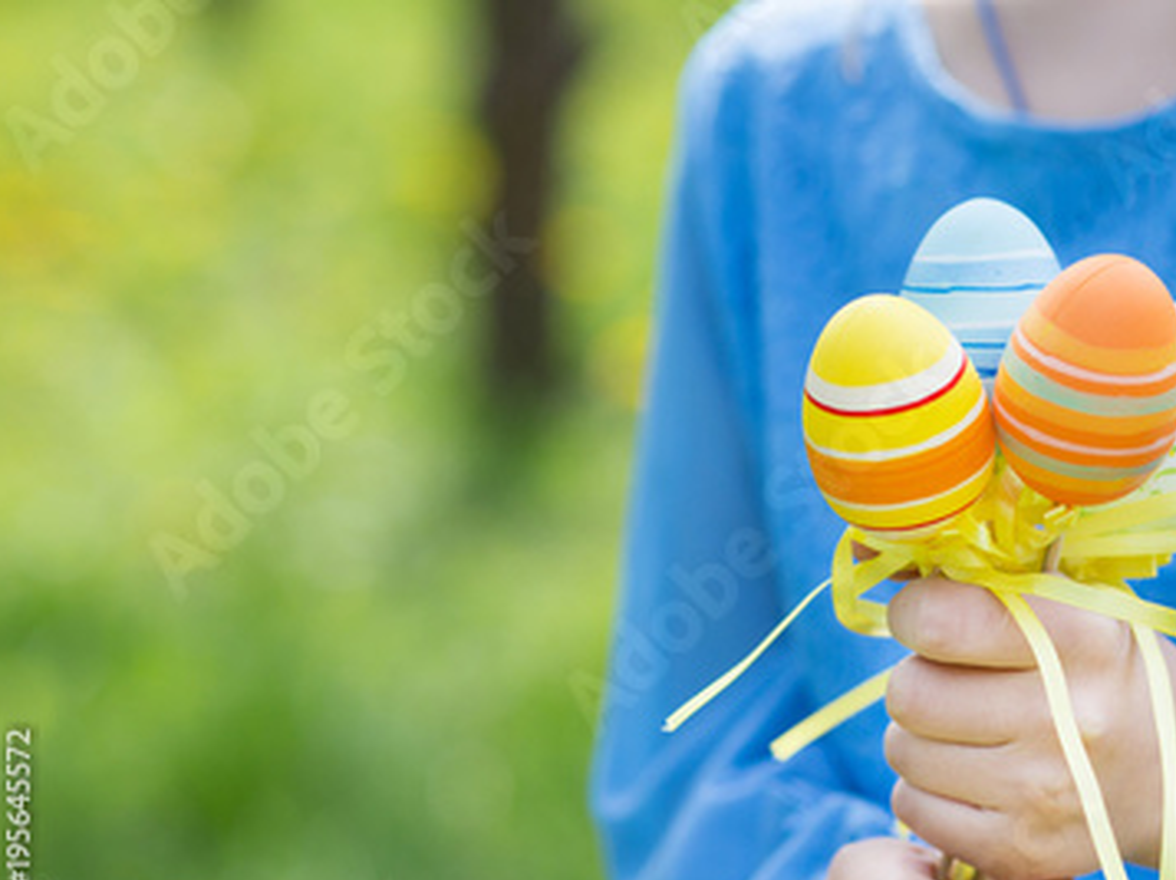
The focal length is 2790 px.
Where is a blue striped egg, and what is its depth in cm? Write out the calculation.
Location: (980, 275)
Edge pixels: (983, 380), (993, 199)
Span in pixels = √((993 - 983)² + (380 - 199)²) = 181 px
Physical span ≈ 4.0 cm
Distance from the camera = focal length × physical span / span in pixels = 2790 × 4.0 / 181 = 61.7 cm
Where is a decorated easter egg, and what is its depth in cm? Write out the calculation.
Location: (1092, 383)
Edge pixels: (1062, 502), (1124, 258)
Span in pixels = √((1124 - 1062)² + (502 - 258)²) = 252 px
Physical span ≈ 5.3 cm
Distance from the camera = focal length × physical span / span in pixels = 2790 × 5.3 / 252 = 58.7 cm
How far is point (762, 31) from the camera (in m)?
0.86
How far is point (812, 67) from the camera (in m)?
0.84
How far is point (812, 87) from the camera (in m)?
0.84
